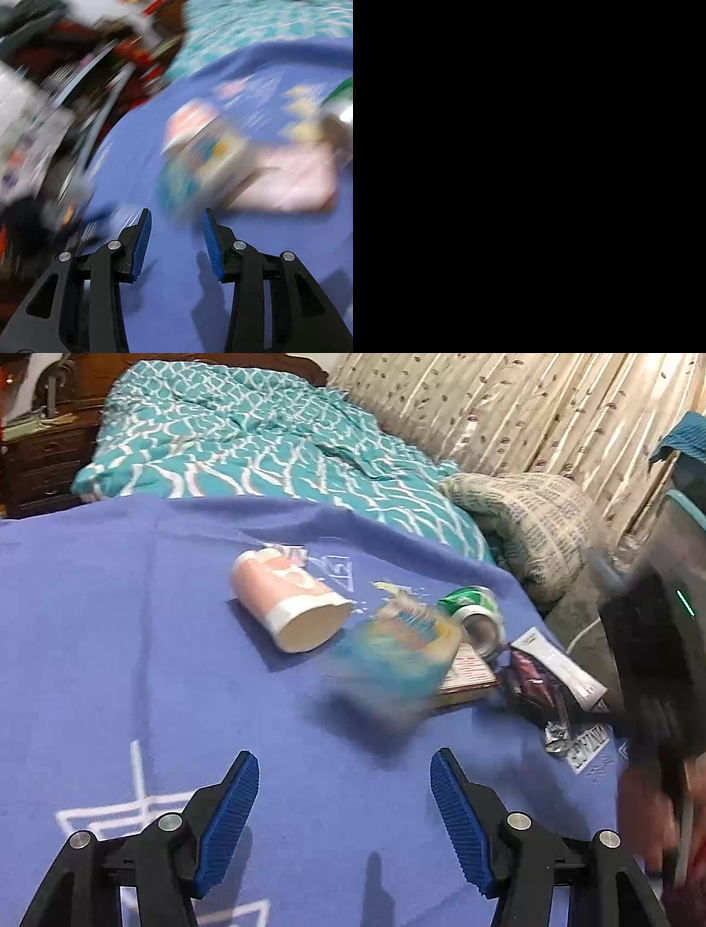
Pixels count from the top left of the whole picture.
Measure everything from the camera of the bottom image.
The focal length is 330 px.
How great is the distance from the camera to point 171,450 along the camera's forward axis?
0.496 m

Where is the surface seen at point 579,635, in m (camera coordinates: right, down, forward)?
(0.547, -0.026, 0.671)

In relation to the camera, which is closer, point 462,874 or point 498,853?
point 498,853

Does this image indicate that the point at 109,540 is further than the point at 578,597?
No

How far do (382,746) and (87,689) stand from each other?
0.199 meters

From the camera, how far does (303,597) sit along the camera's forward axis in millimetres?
231

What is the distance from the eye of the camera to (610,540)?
0.984 metres

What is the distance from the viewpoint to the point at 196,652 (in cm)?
21.2

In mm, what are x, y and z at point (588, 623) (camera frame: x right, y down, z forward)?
(567, -56, 654)

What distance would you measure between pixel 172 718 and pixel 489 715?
26.8cm

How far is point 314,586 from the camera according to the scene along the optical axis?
0.825 feet

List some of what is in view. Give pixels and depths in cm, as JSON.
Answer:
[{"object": "white packet", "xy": [561, 671], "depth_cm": 31.5}, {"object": "dark wrapper", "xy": [534, 681], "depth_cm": 30.8}, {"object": "pink paper cup", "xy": [291, 608], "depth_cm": 21.9}, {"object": "blue-and-yellow carton", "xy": [393, 659], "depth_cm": 19.4}, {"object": "blue cloth", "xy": [85, 665], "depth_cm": 16.3}, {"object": "flat pink box", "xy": [468, 673], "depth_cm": 28.3}]

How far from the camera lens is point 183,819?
0.067 m

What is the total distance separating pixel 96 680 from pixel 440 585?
0.457 metres

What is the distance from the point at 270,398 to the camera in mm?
1380

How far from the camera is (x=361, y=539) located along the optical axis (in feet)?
1.504

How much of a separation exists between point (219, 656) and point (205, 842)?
0.559ft

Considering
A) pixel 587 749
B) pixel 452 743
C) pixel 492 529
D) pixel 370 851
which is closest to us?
pixel 370 851
